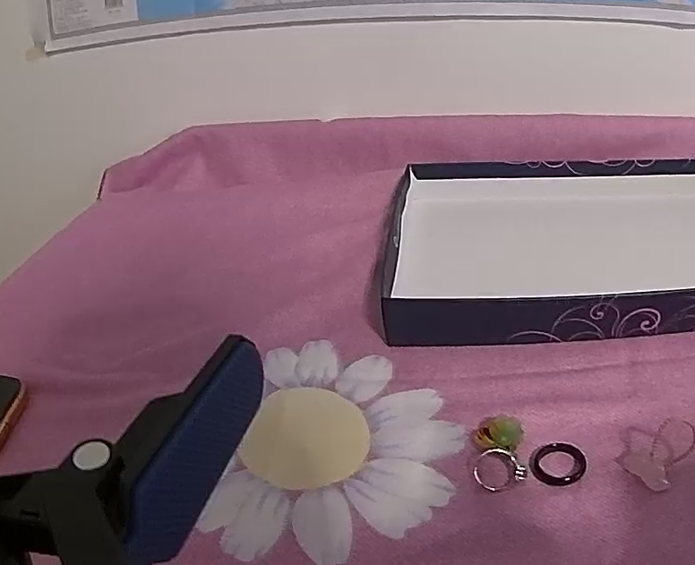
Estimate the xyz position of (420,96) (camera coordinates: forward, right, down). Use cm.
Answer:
(49.8, 6.6, -17.6)

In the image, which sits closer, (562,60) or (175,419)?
(175,419)

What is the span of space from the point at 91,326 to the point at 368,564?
237mm

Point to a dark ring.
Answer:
[562,468]

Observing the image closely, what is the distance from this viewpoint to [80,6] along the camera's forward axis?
0.52 meters

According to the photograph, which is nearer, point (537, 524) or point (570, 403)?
point (537, 524)

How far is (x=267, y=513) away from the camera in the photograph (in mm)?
216

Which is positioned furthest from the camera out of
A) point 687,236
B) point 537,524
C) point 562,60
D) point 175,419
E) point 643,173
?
point 562,60

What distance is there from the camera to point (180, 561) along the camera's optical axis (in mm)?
197

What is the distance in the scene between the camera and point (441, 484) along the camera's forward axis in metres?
0.22

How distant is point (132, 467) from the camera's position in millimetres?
78

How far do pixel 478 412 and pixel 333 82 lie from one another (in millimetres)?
368

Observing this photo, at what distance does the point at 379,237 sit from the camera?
40.2 centimetres

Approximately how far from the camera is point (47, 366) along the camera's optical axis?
0.30 meters

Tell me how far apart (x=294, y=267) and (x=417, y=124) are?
0.678 feet

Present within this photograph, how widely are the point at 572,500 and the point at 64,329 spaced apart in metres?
0.31

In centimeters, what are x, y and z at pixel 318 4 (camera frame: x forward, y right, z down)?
(47.0, -3.7, -25.6)

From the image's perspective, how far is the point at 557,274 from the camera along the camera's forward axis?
333mm
